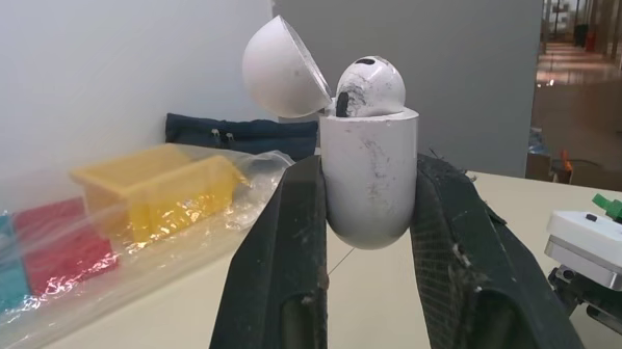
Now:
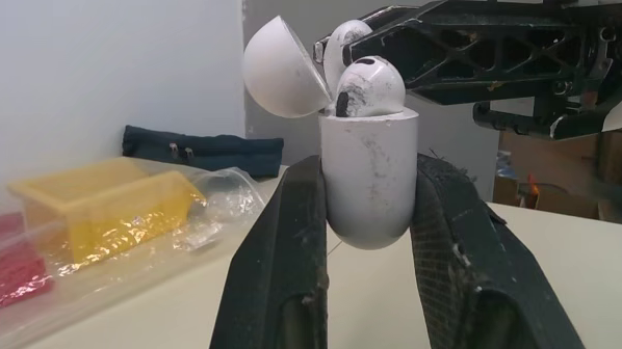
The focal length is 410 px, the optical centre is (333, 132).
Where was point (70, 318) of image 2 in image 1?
[141, 291]
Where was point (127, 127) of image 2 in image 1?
[168, 114]
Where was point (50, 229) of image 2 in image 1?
[115, 211]
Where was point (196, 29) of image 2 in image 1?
[228, 17]
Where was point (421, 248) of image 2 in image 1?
on the gripper
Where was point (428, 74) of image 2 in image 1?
moved
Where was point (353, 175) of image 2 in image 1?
moved
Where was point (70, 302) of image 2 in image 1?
[139, 277]
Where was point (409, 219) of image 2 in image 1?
on the gripper
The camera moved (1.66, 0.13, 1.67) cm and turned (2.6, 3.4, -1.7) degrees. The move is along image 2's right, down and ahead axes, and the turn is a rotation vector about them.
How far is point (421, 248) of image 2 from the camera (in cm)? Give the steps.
Match in image 1: it moves with the camera, so can't triangulate
Depth ≈ 7.9 cm
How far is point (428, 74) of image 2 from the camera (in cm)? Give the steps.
Match in image 1: it moved, so can't triangulate
Depth ≈ 10.5 cm
